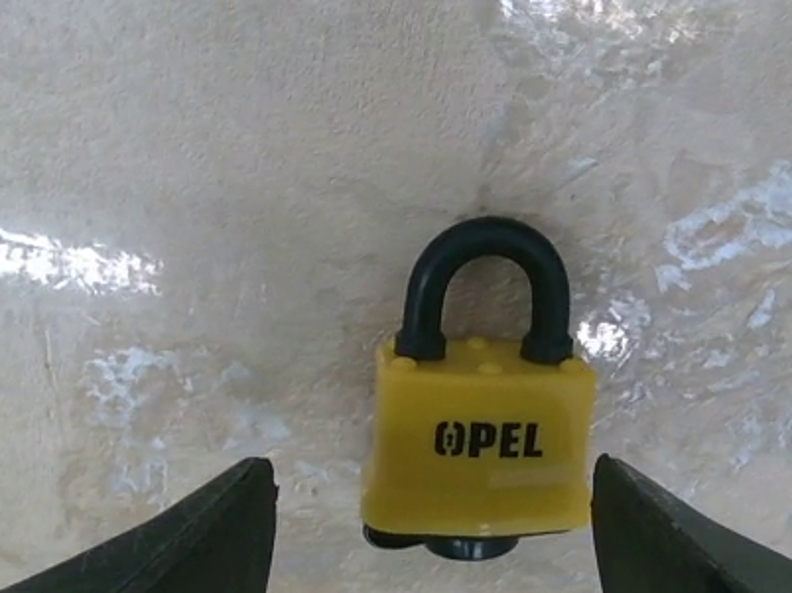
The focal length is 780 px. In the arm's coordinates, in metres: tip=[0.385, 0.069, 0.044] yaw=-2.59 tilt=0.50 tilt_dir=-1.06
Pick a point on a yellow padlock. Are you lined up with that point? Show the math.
Yellow padlock: at (483, 440)
Where the gripper would land: (431, 470)
Error right in the image ≈ 0.010 m
Error up in the image ≈ 0.005 m
Image right, in the arm's axes = (cos(yaw), sin(yaw)) = (cos(-2.59), sin(-2.59)) = (-0.852, -0.524)
Image up, in the arm's axes = (-sin(yaw), cos(yaw)) = (0.524, -0.852)
Move = error right × image right + error up × image up = 0.010 × (-0.852, -0.524) + 0.005 × (0.524, -0.852) = (-0.006, -0.010) m
Target = tip + move = (0.385, 0.069) + (-0.006, -0.010) = (0.379, 0.059) m
Length of the move = √((-0.006)² + (-0.010)²) = 0.012 m
Lined up (within 0.02 m)? 0.012 < 0.02, so yes
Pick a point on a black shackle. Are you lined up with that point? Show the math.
Black shackle: at (481, 286)
Where the gripper would land: (431, 470)
Error right in the image ≈ 0.012 m
Error up in the image ≈ 0.029 m
Image right, in the arm's axes = (cos(yaw), sin(yaw)) = (cos(-2.59), sin(-2.59)) = (-0.852, -0.524)
Image up, in the arm's axes = (-sin(yaw), cos(yaw)) = (0.524, -0.852)
Move = error right × image right + error up × image up = 0.012 × (-0.852, -0.524) + 0.029 × (0.524, -0.852) = (0.005, -0.031) m
Target = tip + move = (0.385, 0.069) + (0.005, -0.031) = (0.390, 0.038) m
Length of the move = √(0.005² + (-0.031)²) = 0.031 m
Lined up (within 0.02 m)? 0.031 ≥ 0.02, so no
